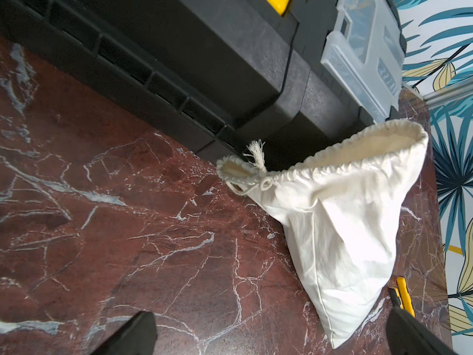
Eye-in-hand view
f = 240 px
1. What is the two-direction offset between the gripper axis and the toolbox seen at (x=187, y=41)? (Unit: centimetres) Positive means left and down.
[4.8, -9.2]
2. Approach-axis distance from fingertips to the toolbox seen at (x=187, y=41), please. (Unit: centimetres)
9.8
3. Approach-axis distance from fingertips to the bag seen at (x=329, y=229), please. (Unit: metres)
0.122
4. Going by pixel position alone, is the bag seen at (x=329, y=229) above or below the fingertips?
above
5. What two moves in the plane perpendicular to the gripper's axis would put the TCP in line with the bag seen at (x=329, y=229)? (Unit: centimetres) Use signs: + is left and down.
[-5.6, 5.2]
